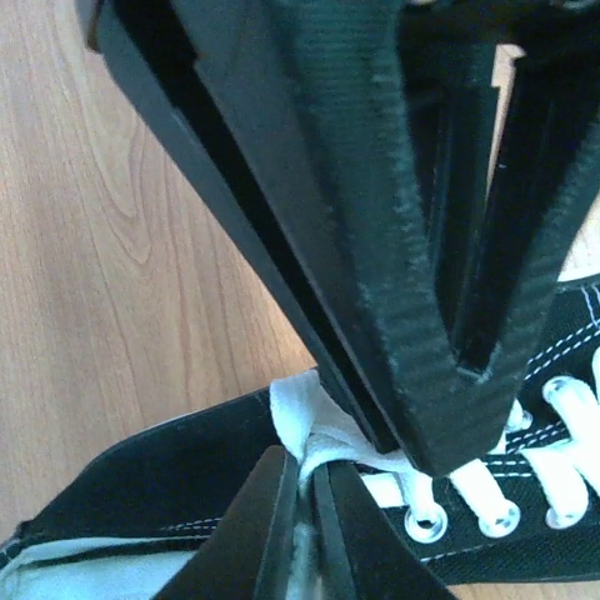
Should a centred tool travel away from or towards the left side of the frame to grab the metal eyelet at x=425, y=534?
away from
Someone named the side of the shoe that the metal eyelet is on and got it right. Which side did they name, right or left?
left
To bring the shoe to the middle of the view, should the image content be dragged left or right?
left
